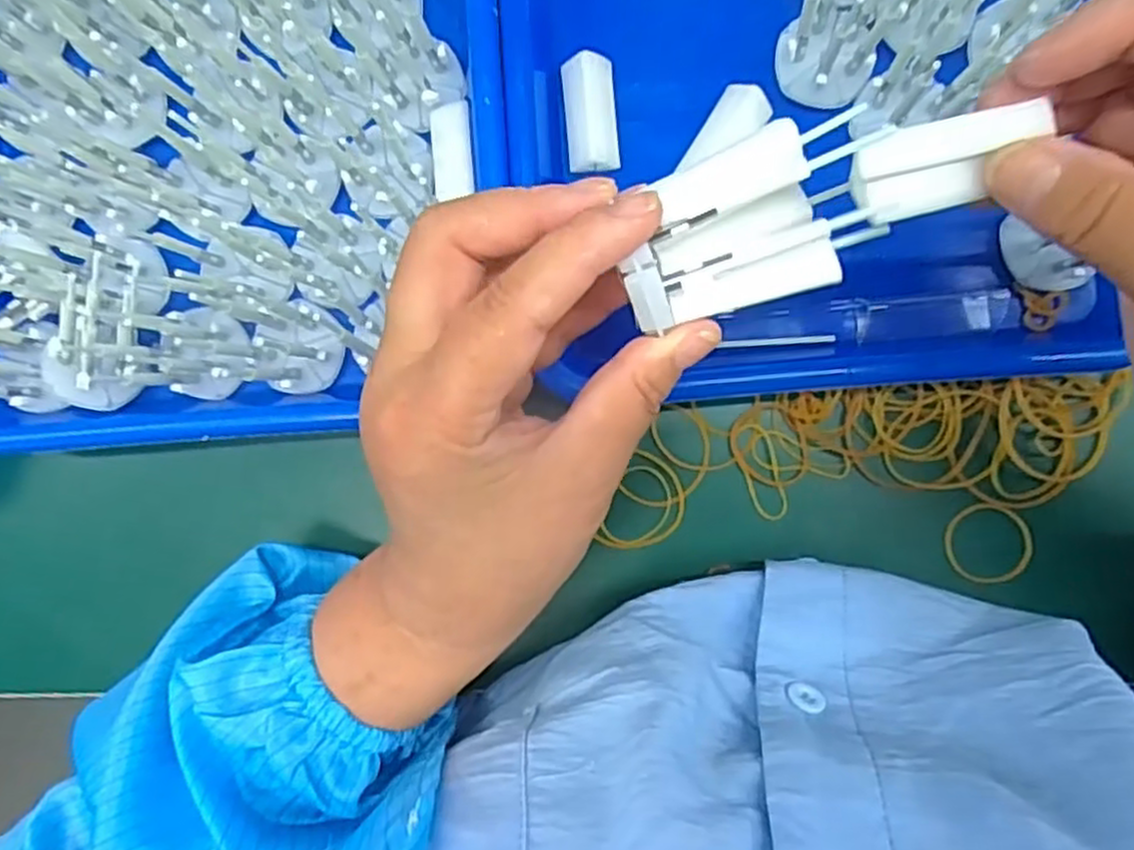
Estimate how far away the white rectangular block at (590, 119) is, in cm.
32.0
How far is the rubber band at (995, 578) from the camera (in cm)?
31.4
